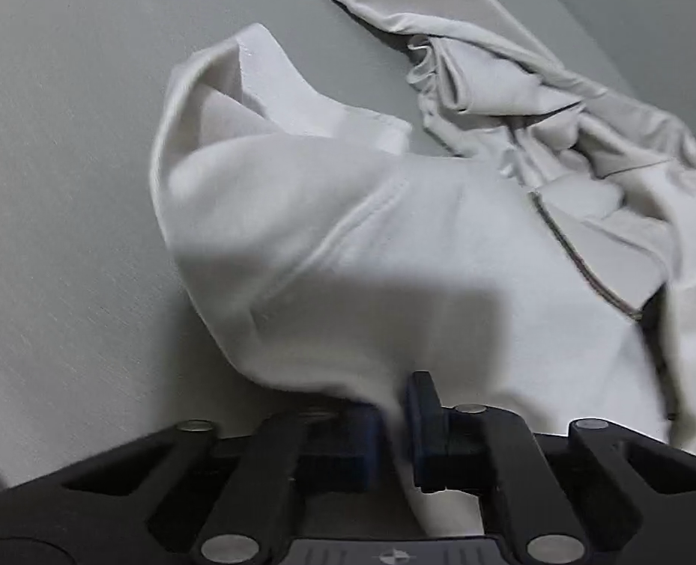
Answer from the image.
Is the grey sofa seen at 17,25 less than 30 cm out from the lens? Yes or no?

yes

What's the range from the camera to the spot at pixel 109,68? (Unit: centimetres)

15.0

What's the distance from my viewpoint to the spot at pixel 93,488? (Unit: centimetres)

7.7

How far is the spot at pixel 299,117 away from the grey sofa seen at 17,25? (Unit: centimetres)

9.5

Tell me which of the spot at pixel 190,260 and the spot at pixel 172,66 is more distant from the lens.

spot at pixel 172,66

